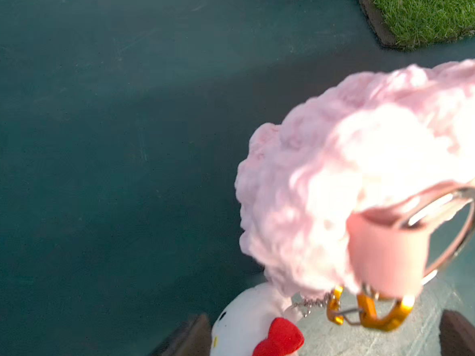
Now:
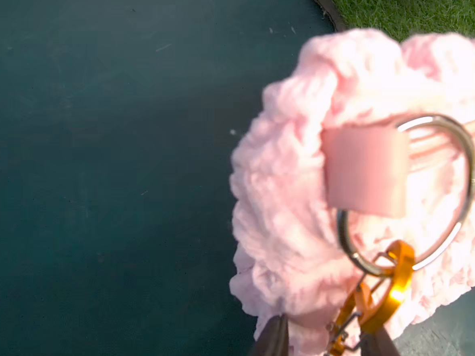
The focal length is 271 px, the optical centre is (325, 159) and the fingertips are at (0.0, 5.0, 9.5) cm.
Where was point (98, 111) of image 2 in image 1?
[146, 66]
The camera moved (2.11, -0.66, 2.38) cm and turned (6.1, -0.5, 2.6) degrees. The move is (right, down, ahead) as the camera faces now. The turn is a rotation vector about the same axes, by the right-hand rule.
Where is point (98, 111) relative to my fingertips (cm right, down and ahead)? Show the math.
Same point in image 1: (146, 66)
Lens distortion: small
Corrected for the turn = (146, 66) rotated by (-6.1, 0.5, -2.6) degrees = (151, 105)
Parallax in x = 151 - 98 = 53 px
Pixels from centre = 151 - 325 = -174 px
Depth = (focal length * move right - pixels from centre * move ahead) / parallax = (271 * 2.11 - (-174) * 2.38) / 53 = (571.81 - (-414.12)) / 53 = 985.93 / 53 = 18.6 cm
Right of the camera = (x - centre x) * depth / focal length = (98 - 325) * 18.6 / 271 = -15.6 cm
Down from the camera = (y - centre y) * depth / focal length = (111 - 159) * 18.6 / 271 = -3.3 cm
From the fingertips = (right, down, depth) - fingertips = (-15.6, -3.3, 18.6) - (0.0, 5.0, 9.5) = (-15.6, -8.3, 9.1) cm
If I closed now, would that point be between the fingertips? no
